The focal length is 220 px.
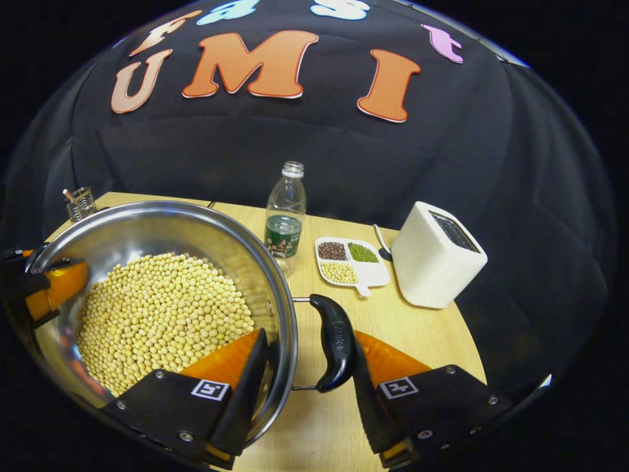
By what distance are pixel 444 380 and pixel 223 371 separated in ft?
0.344

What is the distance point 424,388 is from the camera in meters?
0.057

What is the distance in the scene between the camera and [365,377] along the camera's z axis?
82 mm

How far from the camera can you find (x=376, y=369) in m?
0.084

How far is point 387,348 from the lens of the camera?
0.344ft

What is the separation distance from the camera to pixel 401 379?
0.219 ft

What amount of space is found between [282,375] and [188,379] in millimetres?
56

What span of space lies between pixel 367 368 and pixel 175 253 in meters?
0.241

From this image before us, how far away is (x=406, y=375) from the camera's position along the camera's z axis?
0.074m

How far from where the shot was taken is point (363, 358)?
0.096 meters

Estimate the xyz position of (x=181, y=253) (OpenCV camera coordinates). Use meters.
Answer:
(-0.157, 0.020, 0.221)

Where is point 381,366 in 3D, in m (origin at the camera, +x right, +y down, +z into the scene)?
(0.036, 0.072, 0.086)

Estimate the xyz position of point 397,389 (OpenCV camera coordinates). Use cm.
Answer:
(3.5, 6.7, 6.0)

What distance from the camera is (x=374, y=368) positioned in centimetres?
8.5

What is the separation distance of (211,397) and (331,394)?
0.701 feet

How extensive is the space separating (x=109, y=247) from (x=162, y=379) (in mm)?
227

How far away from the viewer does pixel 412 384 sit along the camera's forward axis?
0.061 meters
